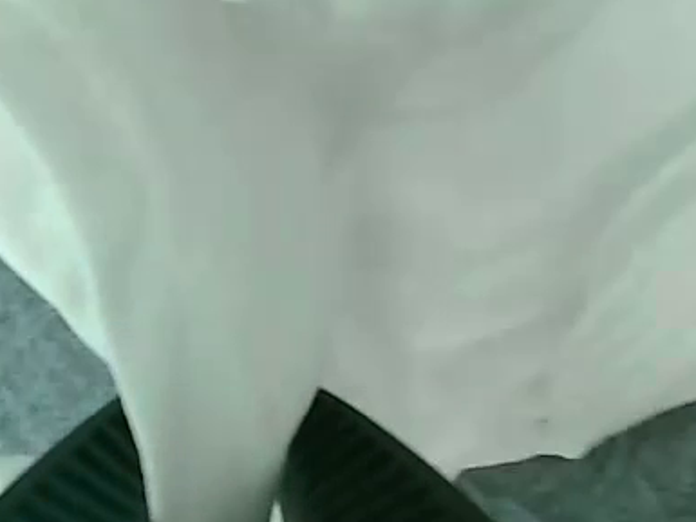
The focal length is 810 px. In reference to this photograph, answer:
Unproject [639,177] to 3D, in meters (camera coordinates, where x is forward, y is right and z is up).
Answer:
(0.223, 0.076, 0.022)

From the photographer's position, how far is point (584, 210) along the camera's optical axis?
22.4cm

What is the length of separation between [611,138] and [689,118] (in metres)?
0.019

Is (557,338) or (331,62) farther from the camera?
(557,338)

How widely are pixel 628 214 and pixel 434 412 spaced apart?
75 millimetres

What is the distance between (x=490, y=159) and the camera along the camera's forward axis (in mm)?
219

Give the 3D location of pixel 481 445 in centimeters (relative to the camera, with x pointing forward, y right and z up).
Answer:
(23.7, 3.8, -5.2)

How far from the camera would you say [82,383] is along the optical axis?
22.9 centimetres

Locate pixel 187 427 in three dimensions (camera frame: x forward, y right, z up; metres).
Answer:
(0.129, -0.026, -0.026)

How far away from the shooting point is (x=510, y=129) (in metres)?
0.218

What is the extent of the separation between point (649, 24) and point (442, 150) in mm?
59

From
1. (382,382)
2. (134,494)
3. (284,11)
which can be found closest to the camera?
(134,494)

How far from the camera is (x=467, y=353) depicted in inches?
9.15

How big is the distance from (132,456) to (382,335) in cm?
11.8

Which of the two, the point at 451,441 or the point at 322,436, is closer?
the point at 322,436

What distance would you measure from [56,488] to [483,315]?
0.477ft

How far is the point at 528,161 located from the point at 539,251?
2.5 centimetres

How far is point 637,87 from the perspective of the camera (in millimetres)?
215

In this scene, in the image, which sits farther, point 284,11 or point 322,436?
point 284,11

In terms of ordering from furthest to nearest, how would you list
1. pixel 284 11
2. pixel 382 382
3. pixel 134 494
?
1. pixel 382 382
2. pixel 284 11
3. pixel 134 494

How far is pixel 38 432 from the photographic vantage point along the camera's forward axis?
23.2cm

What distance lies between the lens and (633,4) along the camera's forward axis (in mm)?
208

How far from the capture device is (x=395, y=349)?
230 millimetres
